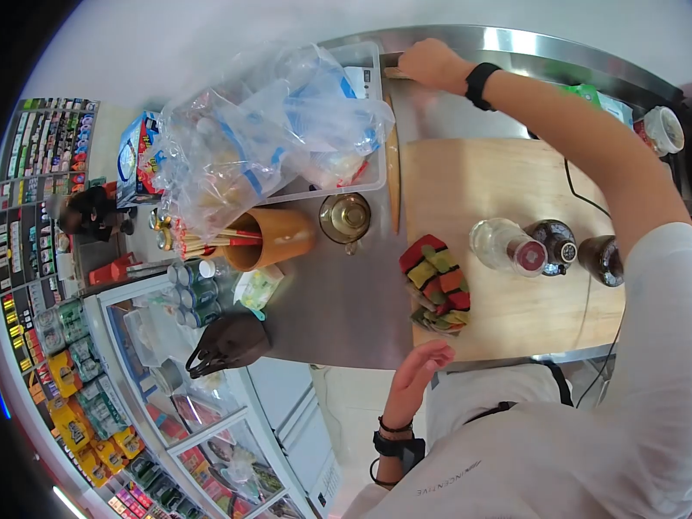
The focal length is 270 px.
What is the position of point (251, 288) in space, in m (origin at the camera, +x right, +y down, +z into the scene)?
(-0.242, 0.070, 0.643)

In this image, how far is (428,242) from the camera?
51.3cm

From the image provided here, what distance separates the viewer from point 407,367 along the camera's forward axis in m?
0.334

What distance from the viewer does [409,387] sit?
318 mm

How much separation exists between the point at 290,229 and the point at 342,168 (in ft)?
0.556

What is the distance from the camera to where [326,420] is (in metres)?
1.743

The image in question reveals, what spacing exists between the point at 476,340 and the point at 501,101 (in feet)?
1.660

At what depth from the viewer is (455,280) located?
49.6 cm

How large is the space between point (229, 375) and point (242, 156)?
3.234ft

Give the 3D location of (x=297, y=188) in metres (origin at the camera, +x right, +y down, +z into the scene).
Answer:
(-0.127, -0.182, 0.662)

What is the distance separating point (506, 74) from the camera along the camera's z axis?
19.5cm

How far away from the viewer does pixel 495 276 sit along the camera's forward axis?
49.0 cm

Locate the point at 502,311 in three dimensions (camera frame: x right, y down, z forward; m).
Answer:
(0.334, 0.111, 0.492)

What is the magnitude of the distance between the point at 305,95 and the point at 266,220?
0.256 metres

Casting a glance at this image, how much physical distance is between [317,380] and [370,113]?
5.714ft

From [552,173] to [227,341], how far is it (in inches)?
35.00

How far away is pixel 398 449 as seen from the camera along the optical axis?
32.7cm

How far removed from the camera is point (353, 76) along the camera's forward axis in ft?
1.497
